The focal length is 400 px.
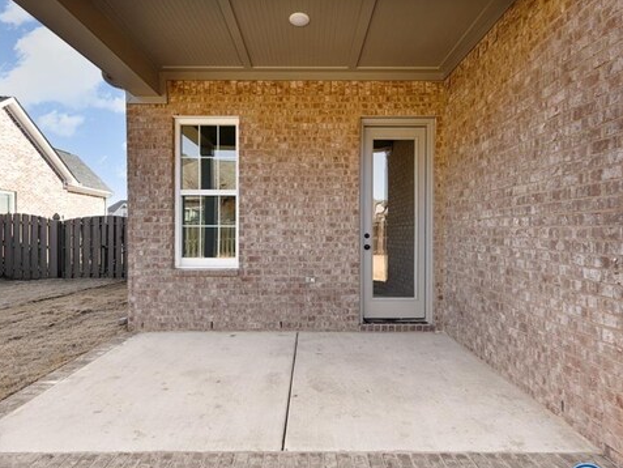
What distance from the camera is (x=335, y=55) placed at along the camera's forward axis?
467 centimetres

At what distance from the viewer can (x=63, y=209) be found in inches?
642

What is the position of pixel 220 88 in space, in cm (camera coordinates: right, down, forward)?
(-117, -186, 521)

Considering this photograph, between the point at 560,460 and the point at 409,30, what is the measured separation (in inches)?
151

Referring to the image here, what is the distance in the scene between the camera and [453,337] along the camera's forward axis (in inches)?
188

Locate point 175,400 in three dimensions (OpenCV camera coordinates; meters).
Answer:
(-1.04, 1.28, 3.07)

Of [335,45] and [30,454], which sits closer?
[30,454]

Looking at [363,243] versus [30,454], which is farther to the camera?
[363,243]

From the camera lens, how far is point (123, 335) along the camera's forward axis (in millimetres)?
5009

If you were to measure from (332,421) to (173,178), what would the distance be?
12.4 ft

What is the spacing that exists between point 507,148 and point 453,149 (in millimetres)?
1269

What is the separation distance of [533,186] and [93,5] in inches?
159

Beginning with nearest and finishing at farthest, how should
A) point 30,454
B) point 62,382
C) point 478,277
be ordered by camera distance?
1. point 30,454
2. point 62,382
3. point 478,277

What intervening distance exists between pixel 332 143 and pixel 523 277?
2807mm

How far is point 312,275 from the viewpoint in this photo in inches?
203

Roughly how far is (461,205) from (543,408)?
230cm

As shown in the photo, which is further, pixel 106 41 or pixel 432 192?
pixel 432 192

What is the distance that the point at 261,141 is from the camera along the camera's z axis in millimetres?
5180

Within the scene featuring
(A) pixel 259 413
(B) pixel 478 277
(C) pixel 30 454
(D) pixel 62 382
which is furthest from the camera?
(B) pixel 478 277

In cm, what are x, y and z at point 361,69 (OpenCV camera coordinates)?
(61, -202, 505)

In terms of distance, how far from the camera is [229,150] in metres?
5.40

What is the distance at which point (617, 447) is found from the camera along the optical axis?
89.4 inches

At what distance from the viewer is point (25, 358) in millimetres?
4104
